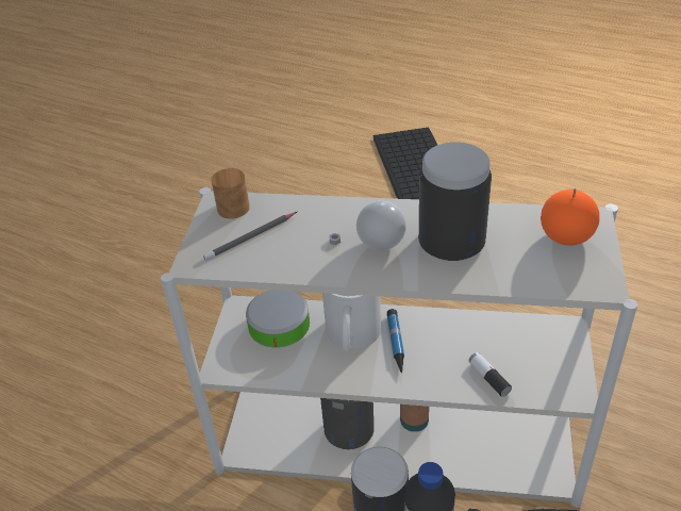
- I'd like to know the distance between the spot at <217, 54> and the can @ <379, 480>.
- 1461 millimetres
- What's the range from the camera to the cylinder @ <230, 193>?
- 931 millimetres
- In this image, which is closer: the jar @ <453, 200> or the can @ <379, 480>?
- The jar
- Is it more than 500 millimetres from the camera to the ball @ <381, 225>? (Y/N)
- Y
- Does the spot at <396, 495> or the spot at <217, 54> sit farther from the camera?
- The spot at <217, 54>
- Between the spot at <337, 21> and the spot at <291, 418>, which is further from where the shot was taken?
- The spot at <337, 21>
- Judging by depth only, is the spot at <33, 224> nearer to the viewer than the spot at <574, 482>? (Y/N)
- N
